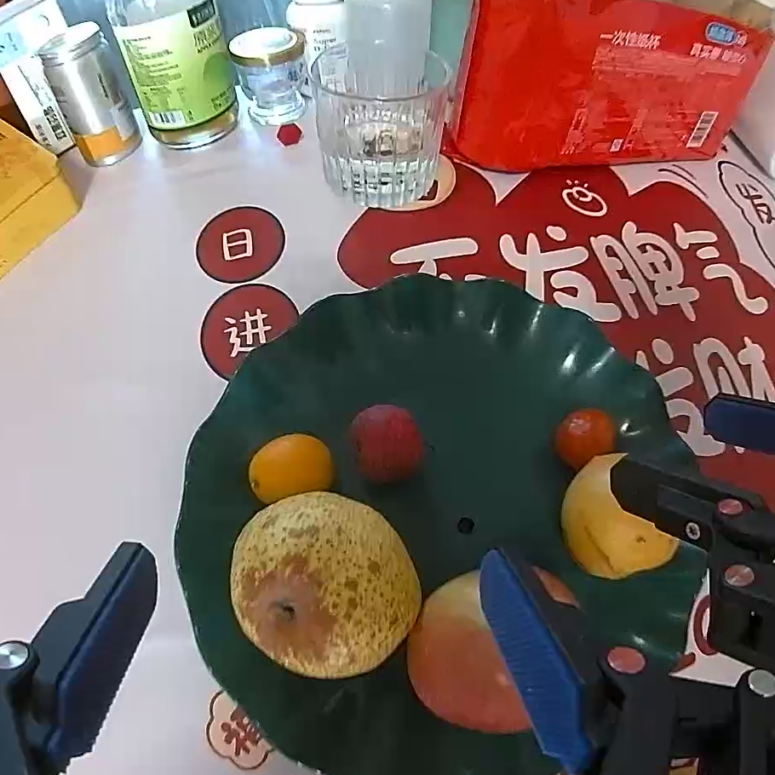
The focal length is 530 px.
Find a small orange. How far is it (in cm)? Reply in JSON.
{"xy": [294, 463], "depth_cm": 21.3}
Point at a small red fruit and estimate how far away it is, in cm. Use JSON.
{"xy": [587, 433], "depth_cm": 21.5}
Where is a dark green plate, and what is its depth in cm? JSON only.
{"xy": [487, 367], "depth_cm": 24.9}
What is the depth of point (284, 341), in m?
0.248
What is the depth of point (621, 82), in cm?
24.1
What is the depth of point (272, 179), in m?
0.334
